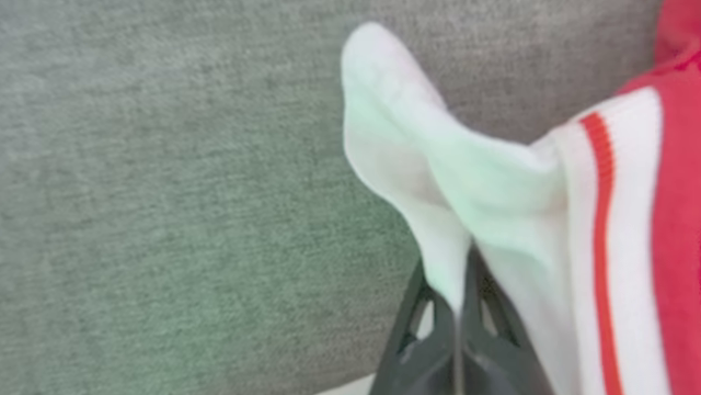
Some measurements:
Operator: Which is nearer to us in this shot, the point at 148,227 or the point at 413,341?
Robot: point at 413,341
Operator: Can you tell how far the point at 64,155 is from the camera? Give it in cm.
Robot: 11.4
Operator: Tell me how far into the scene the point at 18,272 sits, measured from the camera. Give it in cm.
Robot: 11.7
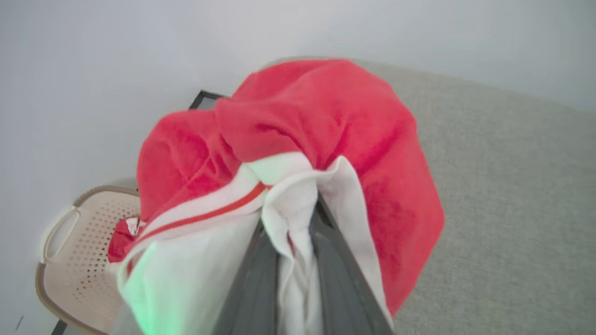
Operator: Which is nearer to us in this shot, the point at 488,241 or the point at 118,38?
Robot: point at 488,241
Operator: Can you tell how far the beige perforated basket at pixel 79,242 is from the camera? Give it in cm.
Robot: 47.3
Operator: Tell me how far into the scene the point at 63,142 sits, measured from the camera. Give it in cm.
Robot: 40.0
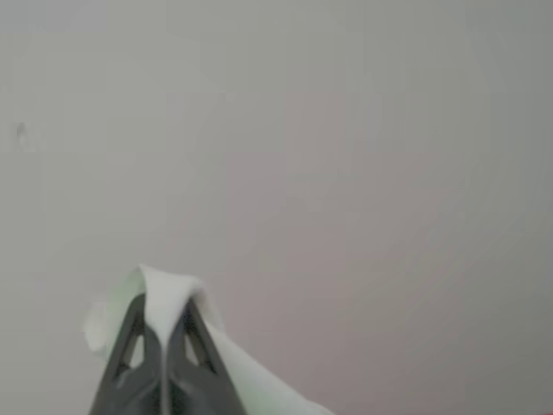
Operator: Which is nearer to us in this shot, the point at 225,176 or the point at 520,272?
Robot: point at 225,176
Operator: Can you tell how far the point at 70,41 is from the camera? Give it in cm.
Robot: 26.2
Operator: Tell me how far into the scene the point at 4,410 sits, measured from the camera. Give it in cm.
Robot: 33.2
